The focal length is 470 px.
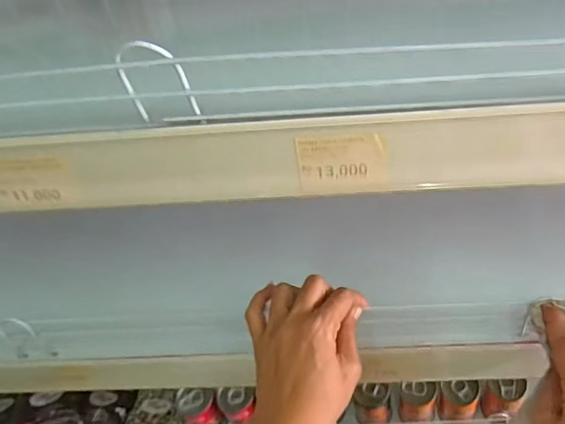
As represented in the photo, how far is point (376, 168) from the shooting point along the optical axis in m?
0.24

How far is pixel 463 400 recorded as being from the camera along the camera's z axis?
2.056 feet

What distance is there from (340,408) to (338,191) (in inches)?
7.61

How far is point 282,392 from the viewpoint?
35.7 cm

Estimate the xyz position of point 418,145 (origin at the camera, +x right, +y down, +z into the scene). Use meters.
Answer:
(0.072, -0.035, 0.235)

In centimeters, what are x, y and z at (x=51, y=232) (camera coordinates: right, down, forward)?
(-41.3, 3.1, 95.8)

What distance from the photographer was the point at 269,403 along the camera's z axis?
362mm

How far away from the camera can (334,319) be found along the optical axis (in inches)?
14.66

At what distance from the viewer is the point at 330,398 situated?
0.35 metres

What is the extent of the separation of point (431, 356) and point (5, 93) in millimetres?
396

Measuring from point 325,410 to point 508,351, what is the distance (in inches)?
7.46

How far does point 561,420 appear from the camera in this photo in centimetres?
32.5

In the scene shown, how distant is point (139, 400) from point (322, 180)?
67.8cm

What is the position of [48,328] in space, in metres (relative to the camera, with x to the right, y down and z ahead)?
(-0.223, 0.112, 0.522)

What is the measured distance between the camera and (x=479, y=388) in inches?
24.53

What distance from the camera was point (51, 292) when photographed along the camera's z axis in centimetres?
99.3
